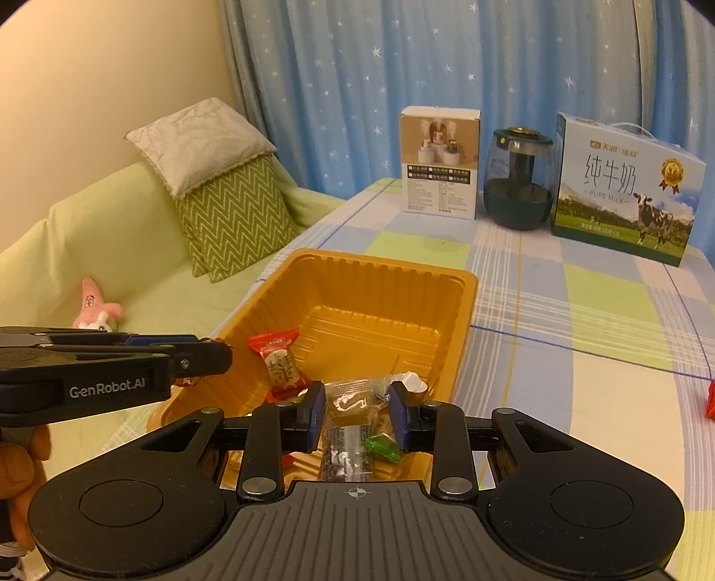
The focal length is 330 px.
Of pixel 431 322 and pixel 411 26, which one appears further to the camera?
pixel 411 26

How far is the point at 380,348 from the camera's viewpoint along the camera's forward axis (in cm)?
35.2

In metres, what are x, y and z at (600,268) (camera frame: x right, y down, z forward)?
(0.373, -0.062, 0.410)

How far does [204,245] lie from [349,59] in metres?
0.806

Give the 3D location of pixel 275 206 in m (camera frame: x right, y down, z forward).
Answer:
(-0.294, -0.378, 1.168)

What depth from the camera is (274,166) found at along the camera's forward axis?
50.11 inches

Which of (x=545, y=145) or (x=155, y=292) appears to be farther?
(x=155, y=292)

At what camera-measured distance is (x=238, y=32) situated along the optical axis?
0.991 m

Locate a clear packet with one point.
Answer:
[351, 400]

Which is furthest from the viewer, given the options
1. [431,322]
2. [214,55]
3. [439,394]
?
[214,55]

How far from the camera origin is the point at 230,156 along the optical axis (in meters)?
1.017

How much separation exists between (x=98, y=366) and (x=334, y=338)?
11.58 inches

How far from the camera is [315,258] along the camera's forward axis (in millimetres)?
387

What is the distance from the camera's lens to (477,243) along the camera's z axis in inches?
19.28

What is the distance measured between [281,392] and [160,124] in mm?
1188

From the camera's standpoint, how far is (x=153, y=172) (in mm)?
970

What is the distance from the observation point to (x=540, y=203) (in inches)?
18.45

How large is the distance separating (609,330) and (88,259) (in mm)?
1402
